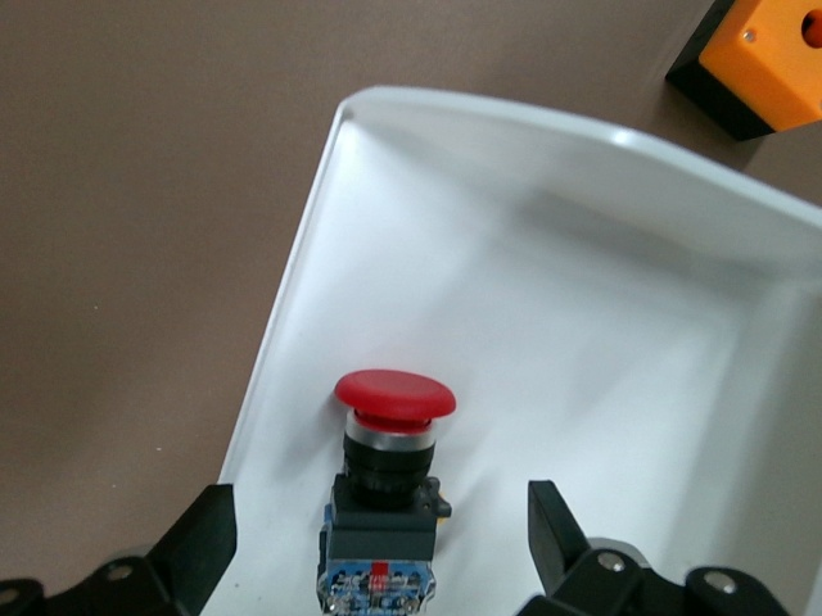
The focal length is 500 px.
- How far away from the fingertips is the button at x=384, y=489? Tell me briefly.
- Close to 1.8 cm.
